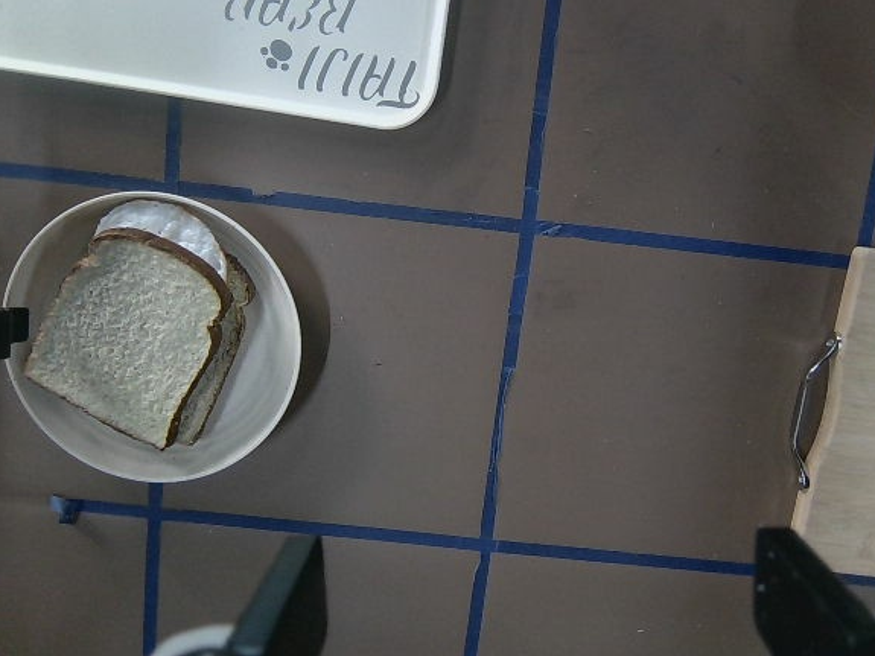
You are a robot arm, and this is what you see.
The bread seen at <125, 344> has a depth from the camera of 46 cm.
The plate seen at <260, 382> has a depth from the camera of 49 cm.
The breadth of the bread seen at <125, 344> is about 10 cm.
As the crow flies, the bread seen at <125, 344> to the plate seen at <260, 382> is 9 cm.
